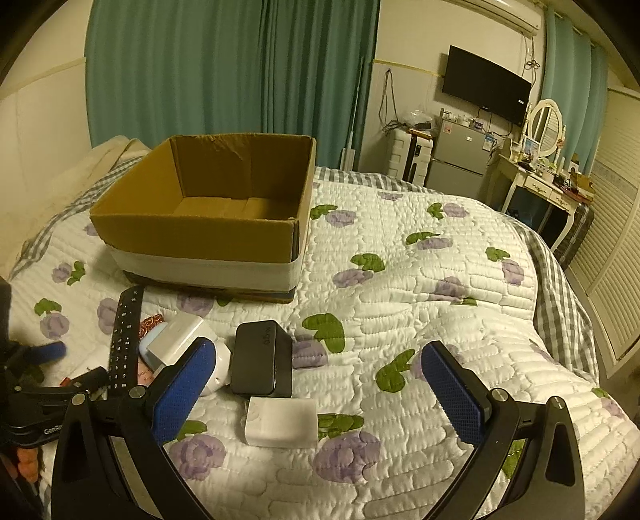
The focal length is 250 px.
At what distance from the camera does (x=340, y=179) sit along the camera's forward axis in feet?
1.397

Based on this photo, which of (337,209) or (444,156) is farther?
(444,156)

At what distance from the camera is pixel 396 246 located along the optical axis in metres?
0.310

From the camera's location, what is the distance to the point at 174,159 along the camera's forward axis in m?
0.294

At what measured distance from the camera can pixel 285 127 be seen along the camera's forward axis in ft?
6.357

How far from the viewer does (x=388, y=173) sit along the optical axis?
60.86 inches

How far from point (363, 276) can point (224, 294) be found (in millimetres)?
153

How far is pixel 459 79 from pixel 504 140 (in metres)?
0.602

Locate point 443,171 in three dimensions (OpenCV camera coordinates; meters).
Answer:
(0.838, -0.656, 1.432)

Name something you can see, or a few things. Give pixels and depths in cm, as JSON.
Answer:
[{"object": "fridge", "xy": [459, 160], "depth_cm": 134.8}, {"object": "black box", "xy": [262, 360], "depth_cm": 18.2}, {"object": "white block", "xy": [280, 422], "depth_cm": 14.8}, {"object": "white charger", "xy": [175, 333], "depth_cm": 16.9}, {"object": "remote", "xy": [124, 335], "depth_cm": 17.8}, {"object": "flowered quilt", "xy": [420, 280], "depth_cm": 23.4}]

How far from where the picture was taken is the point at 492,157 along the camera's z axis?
146.3cm

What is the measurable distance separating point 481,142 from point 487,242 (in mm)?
1492

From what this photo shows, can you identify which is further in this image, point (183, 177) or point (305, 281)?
point (183, 177)

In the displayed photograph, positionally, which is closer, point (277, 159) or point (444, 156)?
point (277, 159)

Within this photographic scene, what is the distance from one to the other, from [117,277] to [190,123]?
133.6 centimetres

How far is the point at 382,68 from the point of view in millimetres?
1394

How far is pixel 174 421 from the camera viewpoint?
6.2 cm

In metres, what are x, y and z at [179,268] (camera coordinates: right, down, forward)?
(-0.129, 0.000, 0.202)
